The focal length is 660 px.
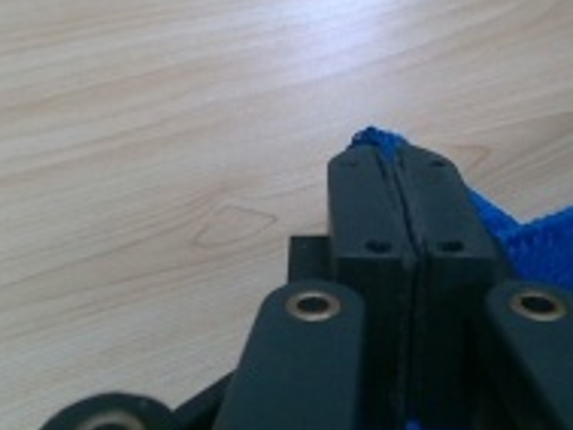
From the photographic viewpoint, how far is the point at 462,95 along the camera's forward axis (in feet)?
0.963

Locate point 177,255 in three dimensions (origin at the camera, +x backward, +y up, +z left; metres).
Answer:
(-0.229, -0.014, 0.037)

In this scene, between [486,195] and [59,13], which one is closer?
[486,195]

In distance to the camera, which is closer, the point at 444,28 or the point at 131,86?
the point at 131,86

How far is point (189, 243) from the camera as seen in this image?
0.232 meters

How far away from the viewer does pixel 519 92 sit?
11.77 inches

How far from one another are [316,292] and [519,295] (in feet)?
0.076

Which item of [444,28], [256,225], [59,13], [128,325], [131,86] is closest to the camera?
[128,325]

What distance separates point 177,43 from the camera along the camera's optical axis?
295 millimetres

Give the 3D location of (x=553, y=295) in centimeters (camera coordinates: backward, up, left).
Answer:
(-7.4, -0.9, -3.0)

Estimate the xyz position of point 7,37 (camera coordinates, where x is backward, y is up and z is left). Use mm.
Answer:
(-285, 77, 120)

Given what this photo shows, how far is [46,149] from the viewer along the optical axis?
0.251 meters

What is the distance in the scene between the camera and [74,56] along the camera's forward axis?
0.926 feet

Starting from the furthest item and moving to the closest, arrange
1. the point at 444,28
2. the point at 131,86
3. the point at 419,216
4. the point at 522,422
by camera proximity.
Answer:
1. the point at 444,28
2. the point at 131,86
3. the point at 419,216
4. the point at 522,422

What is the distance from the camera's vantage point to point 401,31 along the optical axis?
31.8 cm

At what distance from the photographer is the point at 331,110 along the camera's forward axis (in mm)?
279

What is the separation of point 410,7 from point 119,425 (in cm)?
30.7

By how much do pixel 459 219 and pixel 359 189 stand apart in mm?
18

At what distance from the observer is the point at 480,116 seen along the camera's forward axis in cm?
28.7

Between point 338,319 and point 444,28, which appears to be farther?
point 444,28

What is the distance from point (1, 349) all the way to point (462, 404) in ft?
0.527

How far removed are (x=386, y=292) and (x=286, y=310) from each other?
0.016 metres
